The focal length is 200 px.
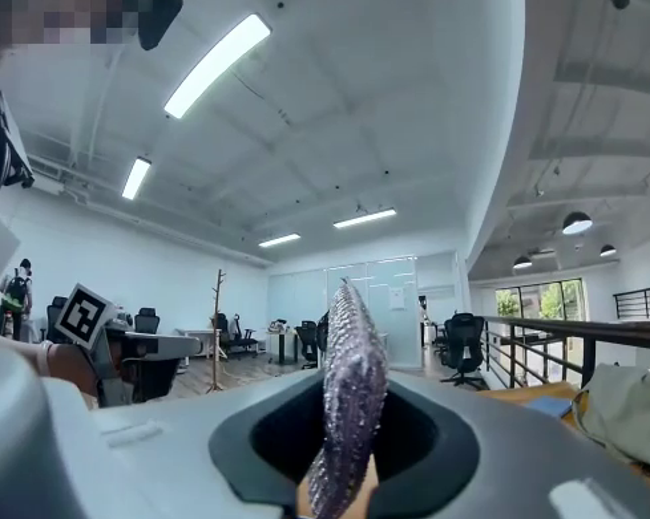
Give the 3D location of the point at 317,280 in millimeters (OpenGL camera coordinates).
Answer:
(-203, -527, -4970)

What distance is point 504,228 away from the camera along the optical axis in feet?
12.707

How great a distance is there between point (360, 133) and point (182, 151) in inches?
118.10

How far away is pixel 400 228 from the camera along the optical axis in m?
4.170

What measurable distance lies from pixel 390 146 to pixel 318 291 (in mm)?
3468

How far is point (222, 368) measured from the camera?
347.6cm

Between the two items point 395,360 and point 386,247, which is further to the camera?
point 386,247

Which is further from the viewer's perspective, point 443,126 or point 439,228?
point 439,228

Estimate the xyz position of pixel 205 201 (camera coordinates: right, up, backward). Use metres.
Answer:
(-2.770, 1.361, -4.302)

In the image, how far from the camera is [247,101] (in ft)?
7.543

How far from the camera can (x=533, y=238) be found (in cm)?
369.4

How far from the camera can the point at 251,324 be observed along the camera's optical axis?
5115mm

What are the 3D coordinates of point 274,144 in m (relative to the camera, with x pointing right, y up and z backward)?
(-0.835, 1.853, -3.002)

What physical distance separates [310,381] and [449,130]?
3598 millimetres

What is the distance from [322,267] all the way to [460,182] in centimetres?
353.1

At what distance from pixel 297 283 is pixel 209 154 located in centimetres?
351.5

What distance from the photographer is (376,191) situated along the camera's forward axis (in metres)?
3.948

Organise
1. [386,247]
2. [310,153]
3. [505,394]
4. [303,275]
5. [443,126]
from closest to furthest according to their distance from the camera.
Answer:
[505,394] → [443,126] → [310,153] → [386,247] → [303,275]

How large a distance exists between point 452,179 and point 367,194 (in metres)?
1.745

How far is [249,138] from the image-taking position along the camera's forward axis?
288.1cm

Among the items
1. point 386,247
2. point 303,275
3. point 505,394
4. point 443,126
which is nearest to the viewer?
point 505,394

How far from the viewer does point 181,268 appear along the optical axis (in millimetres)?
4134

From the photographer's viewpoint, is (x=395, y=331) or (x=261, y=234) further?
(x=261, y=234)
